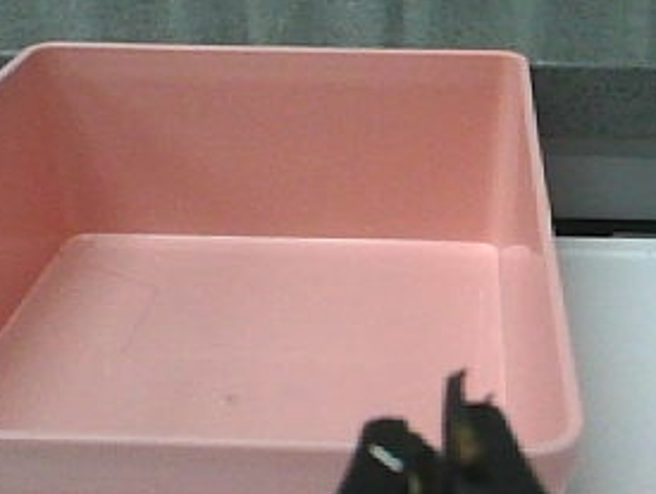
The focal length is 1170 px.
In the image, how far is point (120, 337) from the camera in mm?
520

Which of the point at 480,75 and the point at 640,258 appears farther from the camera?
the point at 640,258

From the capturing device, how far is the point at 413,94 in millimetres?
555

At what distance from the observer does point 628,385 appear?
0.482 metres

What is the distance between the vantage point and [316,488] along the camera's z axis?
28.6 cm

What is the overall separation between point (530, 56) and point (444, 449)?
19.45 inches

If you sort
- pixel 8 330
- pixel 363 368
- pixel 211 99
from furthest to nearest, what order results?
1. pixel 211 99
2. pixel 8 330
3. pixel 363 368

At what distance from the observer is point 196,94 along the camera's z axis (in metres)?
0.568

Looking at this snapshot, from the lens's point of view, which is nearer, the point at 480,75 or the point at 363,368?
the point at 363,368

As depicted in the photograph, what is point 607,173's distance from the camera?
23.37 inches

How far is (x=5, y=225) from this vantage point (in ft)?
1.742

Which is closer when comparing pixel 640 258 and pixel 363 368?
pixel 363 368

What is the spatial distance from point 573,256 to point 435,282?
8.0 centimetres

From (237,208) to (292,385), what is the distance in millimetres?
138

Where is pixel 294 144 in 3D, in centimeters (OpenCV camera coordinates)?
(-1.6, -5.0, 57.5)

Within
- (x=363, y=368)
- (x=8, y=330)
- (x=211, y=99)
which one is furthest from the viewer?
(x=211, y=99)

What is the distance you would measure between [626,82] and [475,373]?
0.177 meters

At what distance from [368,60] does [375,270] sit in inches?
4.01

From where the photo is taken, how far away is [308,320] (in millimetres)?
528

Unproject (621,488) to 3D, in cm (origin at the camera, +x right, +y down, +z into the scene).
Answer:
(10.6, 8.7, 42.4)

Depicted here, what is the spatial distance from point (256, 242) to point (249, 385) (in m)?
0.129

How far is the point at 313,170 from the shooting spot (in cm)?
58.0

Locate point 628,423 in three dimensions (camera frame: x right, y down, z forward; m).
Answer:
(0.118, 0.069, 0.458)
